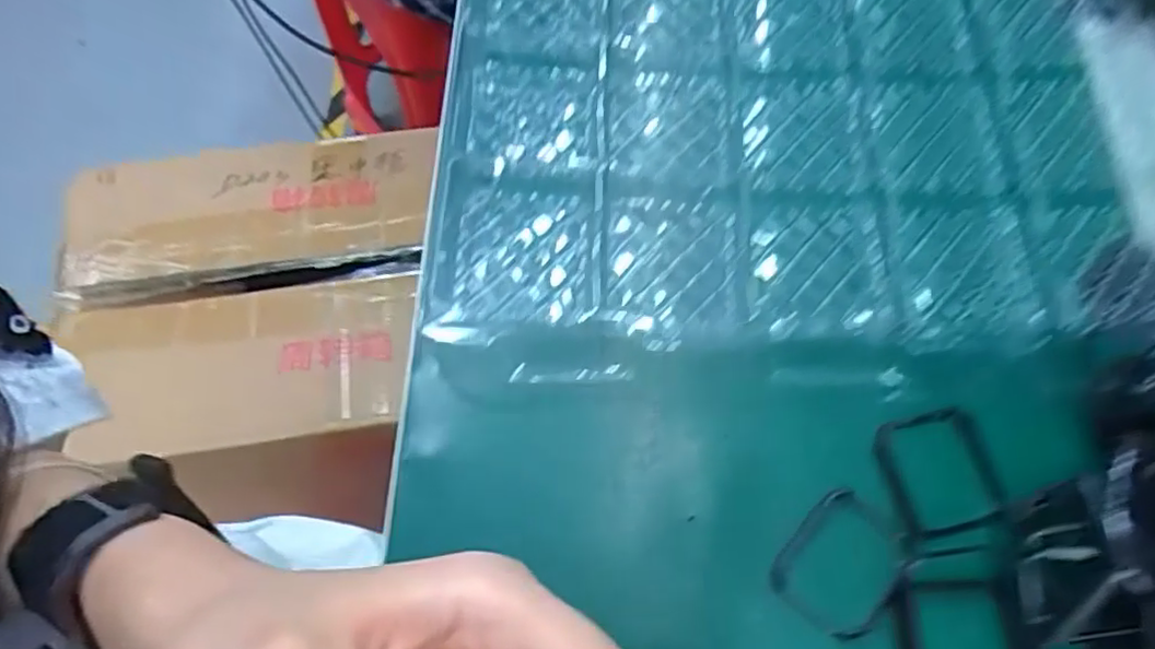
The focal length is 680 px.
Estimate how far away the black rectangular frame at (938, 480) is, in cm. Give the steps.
Opposite edges: (918, 414), (960, 536)
Actual size ≈ 4.7 cm
Size in pixels = √((960 − 918)² + (536 − 414)²) = 129 px
Depth = focal length × actual size / size in pixels = 680 × 4.7 / 129 = 24.8 cm
